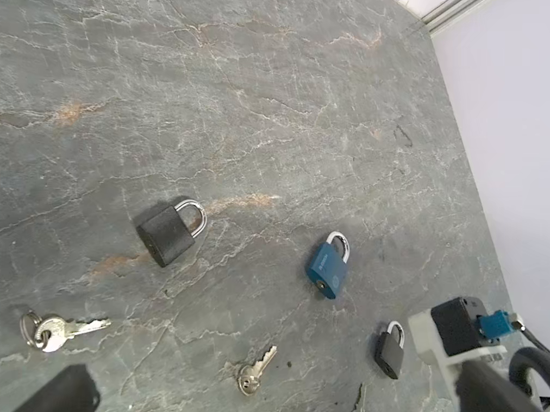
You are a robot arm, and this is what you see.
1. In standard pixel coordinates, does the blue padlock @ [327, 266] have a smaller x-coordinate than the larger black padlock @ [173, 230]?
(A) yes (B) no
(B)
2. Rotating the image by a full turn, which half holds the larger black padlock @ [173, 230], right or left?
(A) right (B) left
(B)
3. Picture a shutter sliding down over the image from the top. Which gets covered first: the single loose key @ [254, 369] or the larger black padlock @ [173, 230]?
(A) the single loose key (B) the larger black padlock
(B)
